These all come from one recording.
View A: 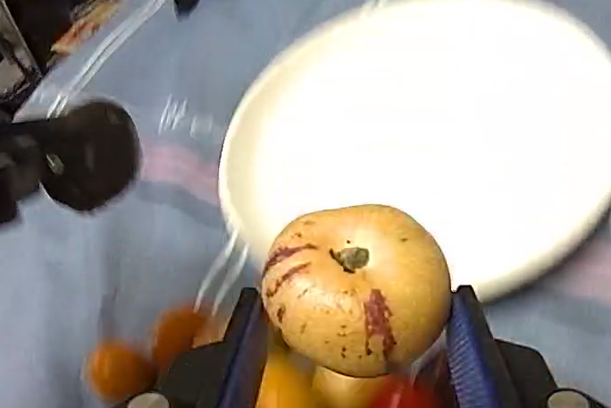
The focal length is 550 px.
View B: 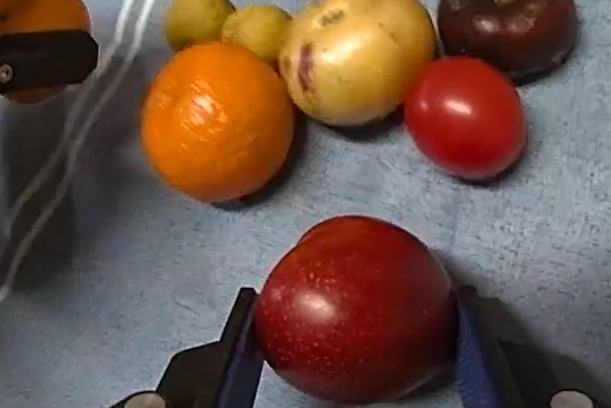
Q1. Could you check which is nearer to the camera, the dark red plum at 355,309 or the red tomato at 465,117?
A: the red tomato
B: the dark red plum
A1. B

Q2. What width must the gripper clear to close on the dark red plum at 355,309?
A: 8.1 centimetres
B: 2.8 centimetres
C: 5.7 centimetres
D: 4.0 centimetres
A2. D

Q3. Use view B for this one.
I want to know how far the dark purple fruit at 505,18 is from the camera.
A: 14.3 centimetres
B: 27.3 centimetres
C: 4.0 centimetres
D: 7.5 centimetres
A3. A

